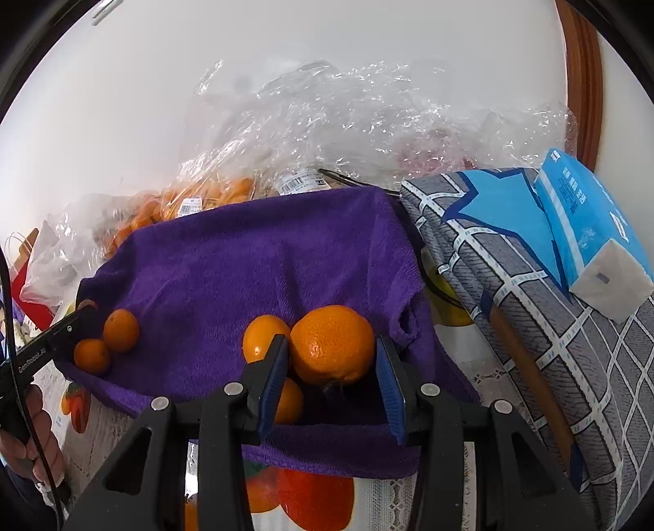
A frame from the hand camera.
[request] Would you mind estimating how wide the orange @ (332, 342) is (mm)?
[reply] 38
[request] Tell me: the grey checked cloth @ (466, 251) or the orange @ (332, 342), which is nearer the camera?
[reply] orange
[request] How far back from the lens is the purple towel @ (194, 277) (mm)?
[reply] 222
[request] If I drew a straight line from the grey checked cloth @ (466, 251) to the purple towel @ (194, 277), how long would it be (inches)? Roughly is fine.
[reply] 9
